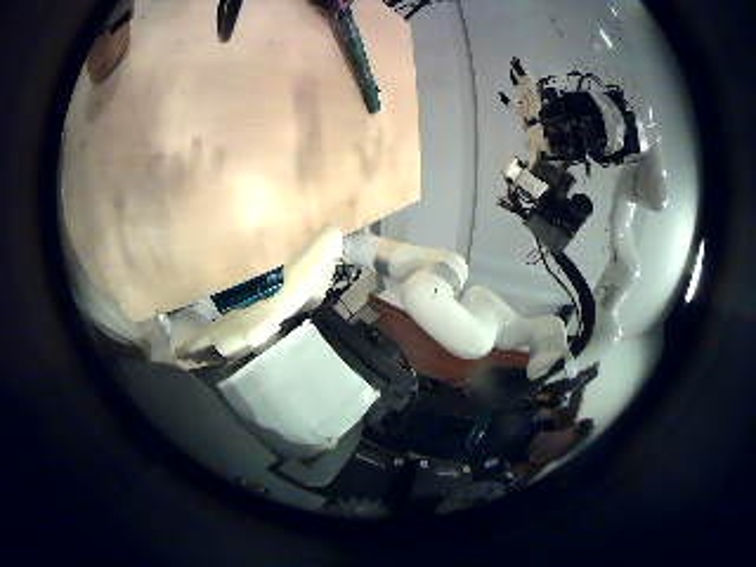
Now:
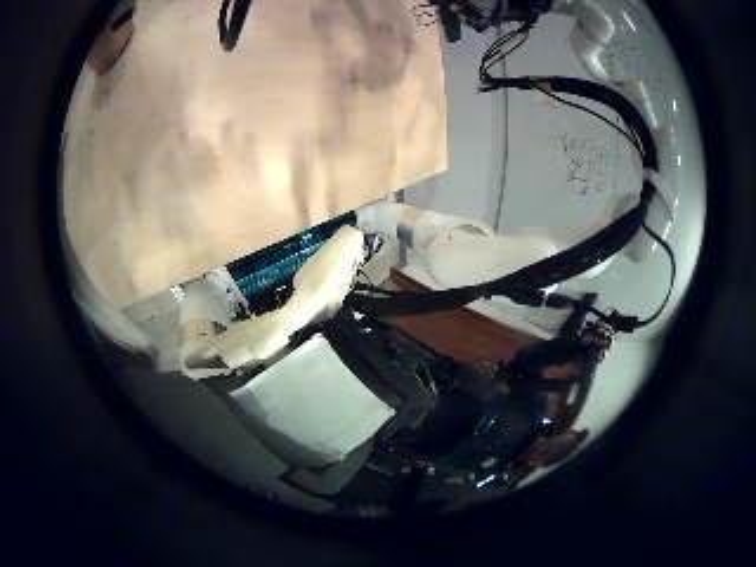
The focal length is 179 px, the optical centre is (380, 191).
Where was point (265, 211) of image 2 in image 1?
[248, 247]
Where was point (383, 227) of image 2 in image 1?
[361, 259]
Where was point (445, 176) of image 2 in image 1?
[419, 206]
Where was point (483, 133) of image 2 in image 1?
[455, 162]
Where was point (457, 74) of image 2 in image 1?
[432, 105]
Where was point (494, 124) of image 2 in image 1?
[466, 153]
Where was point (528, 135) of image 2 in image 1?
[498, 163]
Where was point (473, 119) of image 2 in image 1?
[446, 148]
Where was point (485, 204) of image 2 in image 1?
[458, 228]
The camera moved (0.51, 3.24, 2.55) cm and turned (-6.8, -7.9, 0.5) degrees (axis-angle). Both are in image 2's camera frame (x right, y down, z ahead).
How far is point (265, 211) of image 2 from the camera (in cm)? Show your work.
Match in image 1: (248, 247)
Lens distortion: too large to triangulate
Depth ≈ 26.8 cm
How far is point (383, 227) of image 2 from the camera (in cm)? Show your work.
Match in image 1: (361, 259)
Lens distortion: small
Corrected for the turn = (361, 259) rotated by (6.8, 7.9, -0.5) degrees = (387, 235)
Parallax in y = 235 − 227 = 8 px, too small to triangulate
Depth ≈ 43.6 cm
